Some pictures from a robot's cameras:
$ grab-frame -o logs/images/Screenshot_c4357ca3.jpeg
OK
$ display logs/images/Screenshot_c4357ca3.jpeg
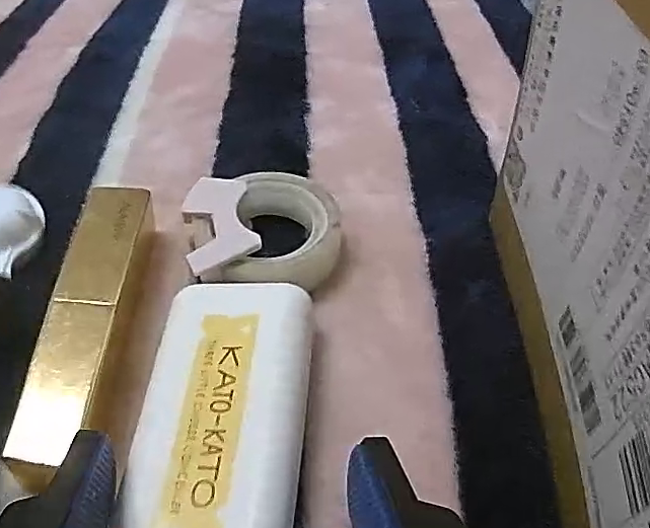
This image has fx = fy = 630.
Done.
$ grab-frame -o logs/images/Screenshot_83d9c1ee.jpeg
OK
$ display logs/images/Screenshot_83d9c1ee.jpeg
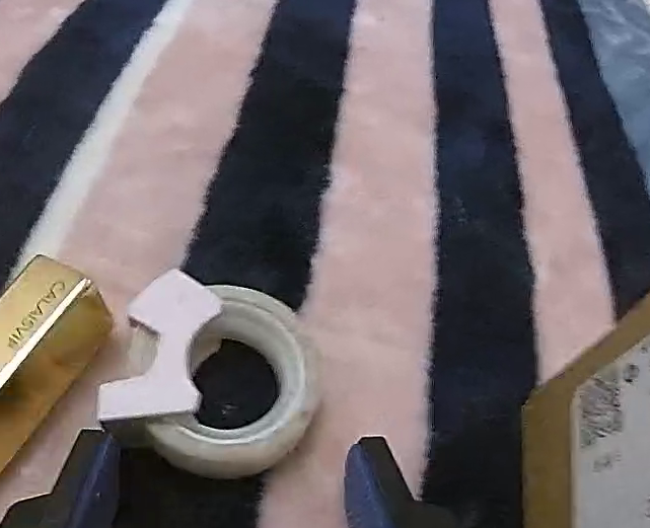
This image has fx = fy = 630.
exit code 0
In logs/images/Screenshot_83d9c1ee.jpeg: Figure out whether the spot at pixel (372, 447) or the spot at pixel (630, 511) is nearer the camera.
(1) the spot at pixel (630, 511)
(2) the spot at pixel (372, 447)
(1) the spot at pixel (630, 511)
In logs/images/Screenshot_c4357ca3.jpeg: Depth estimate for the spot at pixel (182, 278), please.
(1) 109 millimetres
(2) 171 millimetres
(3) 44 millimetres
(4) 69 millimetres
(2) 171 millimetres
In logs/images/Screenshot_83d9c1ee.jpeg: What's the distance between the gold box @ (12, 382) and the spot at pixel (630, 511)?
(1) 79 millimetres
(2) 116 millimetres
(2) 116 millimetres
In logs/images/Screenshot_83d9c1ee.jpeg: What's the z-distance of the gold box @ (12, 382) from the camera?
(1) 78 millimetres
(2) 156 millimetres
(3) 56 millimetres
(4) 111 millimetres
(4) 111 millimetres
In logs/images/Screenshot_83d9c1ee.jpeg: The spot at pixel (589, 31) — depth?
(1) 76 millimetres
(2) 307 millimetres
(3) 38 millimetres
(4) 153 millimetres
(2) 307 millimetres
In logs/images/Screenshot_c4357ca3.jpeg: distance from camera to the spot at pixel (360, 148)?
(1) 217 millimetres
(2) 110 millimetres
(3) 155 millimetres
(1) 217 millimetres
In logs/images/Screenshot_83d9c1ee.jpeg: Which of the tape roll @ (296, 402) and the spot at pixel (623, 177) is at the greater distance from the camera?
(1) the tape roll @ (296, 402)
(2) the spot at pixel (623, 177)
(2) the spot at pixel (623, 177)
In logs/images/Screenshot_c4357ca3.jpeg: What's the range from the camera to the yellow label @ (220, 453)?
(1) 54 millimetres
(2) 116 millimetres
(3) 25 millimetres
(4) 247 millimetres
(2) 116 millimetres
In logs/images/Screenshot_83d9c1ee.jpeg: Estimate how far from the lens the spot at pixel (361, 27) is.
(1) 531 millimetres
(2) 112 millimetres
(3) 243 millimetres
(3) 243 millimetres
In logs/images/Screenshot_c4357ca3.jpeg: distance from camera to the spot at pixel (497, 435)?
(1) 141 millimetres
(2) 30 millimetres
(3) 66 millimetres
(1) 141 millimetres
